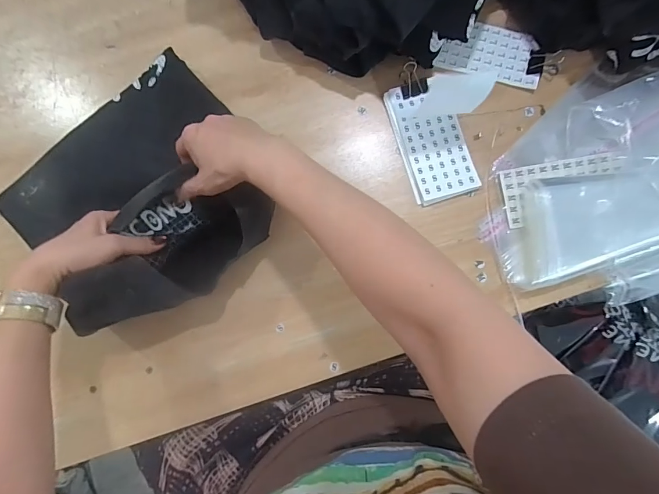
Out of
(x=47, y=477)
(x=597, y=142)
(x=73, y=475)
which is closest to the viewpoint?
(x=47, y=477)

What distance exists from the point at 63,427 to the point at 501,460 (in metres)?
0.467

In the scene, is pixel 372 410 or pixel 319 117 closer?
pixel 372 410

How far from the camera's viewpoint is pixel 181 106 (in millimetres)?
455

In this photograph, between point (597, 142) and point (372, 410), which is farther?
point (597, 142)

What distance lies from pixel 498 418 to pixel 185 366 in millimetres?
360

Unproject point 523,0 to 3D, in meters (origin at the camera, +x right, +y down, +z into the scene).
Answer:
(0.226, -0.288, 0.440)

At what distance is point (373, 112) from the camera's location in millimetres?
459

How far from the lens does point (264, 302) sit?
0.444m

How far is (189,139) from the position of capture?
1.192 feet

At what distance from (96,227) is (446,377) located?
1.147 ft

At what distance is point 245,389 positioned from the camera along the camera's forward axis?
440 mm

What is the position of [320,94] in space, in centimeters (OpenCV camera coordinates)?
(-1.1, -18.7, 46.7)

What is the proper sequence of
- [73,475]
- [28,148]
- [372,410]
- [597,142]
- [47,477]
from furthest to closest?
[73,475] > [28,148] > [597,142] > [372,410] > [47,477]

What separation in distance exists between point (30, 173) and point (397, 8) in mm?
447

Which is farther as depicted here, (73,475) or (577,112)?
(73,475)

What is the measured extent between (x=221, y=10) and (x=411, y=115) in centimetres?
27.3

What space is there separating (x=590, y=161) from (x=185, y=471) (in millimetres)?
561

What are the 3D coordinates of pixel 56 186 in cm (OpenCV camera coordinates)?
(-31.3, -6.9, 44.1)

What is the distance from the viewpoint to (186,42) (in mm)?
472

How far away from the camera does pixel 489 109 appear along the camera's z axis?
17.76 inches

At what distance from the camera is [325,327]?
17.16 inches

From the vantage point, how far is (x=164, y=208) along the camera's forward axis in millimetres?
401
